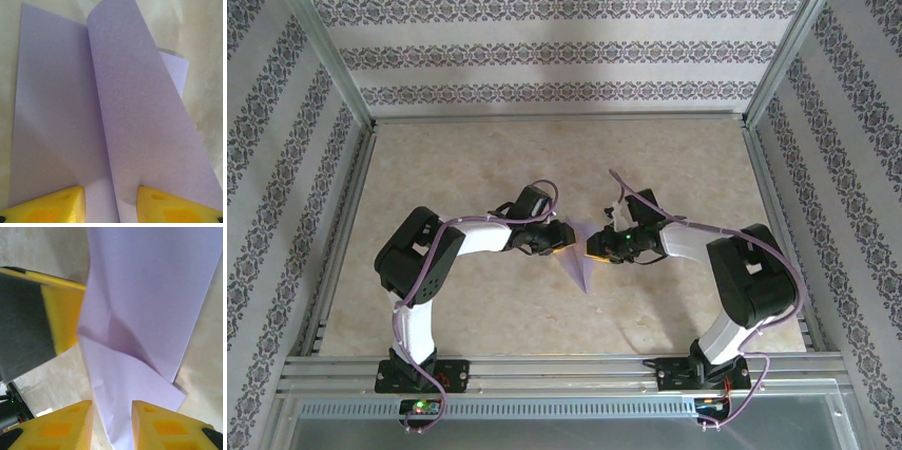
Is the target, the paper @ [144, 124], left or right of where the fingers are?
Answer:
Right.
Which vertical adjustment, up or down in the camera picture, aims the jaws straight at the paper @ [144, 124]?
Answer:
Up.
